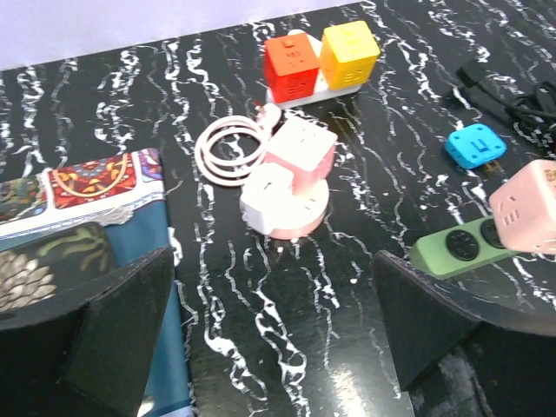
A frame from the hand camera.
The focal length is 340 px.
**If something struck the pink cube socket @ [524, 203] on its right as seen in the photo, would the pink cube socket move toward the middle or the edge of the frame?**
the middle

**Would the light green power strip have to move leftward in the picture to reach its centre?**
yes

